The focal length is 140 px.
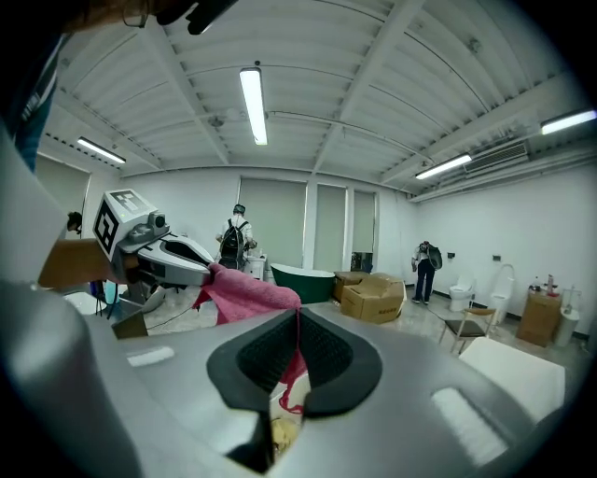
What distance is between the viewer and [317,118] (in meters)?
1.438

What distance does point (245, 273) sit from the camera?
2466 mm

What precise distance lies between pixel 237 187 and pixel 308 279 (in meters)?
2.539

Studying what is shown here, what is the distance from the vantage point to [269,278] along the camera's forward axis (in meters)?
3.032

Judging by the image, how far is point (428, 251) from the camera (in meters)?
2.281

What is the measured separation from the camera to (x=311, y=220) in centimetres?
318.1

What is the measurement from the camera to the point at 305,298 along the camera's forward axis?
249.5cm

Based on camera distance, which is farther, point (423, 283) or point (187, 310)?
point (423, 283)

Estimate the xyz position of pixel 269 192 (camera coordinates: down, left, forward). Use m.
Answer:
(-1.084, 0.664, 3.187)

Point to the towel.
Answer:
(245, 289)

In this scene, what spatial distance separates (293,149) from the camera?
2530 millimetres

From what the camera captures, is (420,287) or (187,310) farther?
(420,287)

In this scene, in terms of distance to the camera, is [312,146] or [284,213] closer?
[312,146]

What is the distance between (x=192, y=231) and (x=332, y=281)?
327.0 centimetres

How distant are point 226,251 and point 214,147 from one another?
6.077ft

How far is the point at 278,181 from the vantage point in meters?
3.219

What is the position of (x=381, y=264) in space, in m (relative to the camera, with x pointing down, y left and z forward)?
(0.674, -2.211, 3.332)

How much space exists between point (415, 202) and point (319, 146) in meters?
3.526
